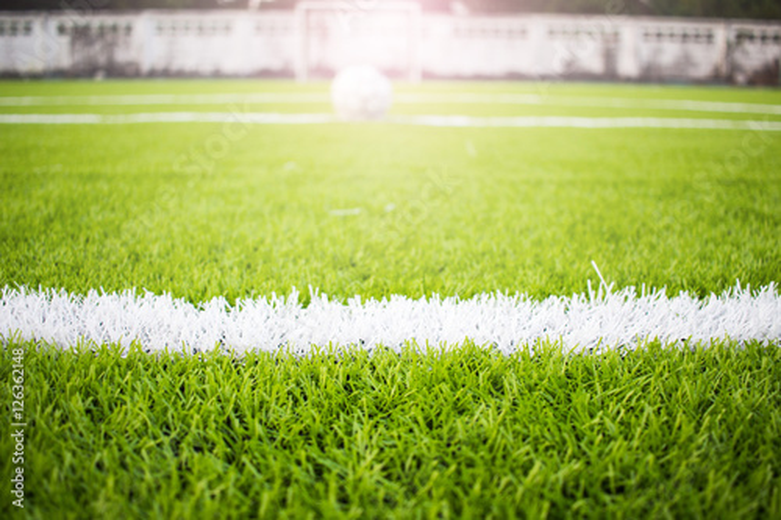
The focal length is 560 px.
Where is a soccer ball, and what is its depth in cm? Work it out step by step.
Pixel: (361, 94)
Endpoints: (331, 92), (392, 96)
Size in the image = √((392 - 331)² + (96 - 92)²) = 61 px
Physical size ≈ 22.0 cm
Depth = focal length · physical size / size in the image = 560 · 22.0 / 61 = 202.0 cm
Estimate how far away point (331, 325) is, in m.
0.659
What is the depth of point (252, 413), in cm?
58.3
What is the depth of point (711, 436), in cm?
56.9
